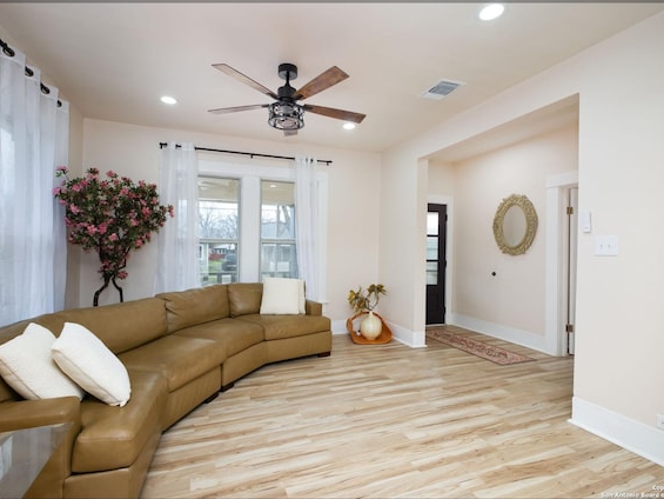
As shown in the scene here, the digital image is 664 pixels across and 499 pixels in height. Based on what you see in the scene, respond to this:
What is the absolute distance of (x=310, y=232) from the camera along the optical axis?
4.63 meters

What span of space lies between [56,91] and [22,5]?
2.70 feet

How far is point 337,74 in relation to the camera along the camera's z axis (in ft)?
7.01

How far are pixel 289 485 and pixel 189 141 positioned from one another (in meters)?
3.99

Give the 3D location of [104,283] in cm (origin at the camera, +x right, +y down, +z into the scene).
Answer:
(-277, 41, 385)

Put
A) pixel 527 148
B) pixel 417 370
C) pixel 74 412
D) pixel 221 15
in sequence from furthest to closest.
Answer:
pixel 527 148 → pixel 417 370 → pixel 221 15 → pixel 74 412

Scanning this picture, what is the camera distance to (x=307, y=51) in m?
2.46

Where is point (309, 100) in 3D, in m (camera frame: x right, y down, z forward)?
(-0.24, -1.55, 3.35)

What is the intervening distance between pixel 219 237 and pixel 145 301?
1673 mm

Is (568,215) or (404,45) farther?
(568,215)

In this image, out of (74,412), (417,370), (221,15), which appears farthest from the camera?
(417,370)

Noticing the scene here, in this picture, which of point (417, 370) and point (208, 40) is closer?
point (208, 40)

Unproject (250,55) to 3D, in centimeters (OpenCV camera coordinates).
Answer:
(-64, -153, 253)

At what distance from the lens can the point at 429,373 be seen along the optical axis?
3432 millimetres

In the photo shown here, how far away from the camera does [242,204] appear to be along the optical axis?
4482 millimetres

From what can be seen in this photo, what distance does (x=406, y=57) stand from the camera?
2545 millimetres

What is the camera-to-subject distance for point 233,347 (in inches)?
117

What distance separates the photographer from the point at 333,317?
4.97 m

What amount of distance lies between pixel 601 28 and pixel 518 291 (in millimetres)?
3288

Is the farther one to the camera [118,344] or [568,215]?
[568,215]

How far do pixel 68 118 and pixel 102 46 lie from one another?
1.15m

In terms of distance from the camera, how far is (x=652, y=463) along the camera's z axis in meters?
2.01

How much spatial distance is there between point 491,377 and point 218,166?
413 cm
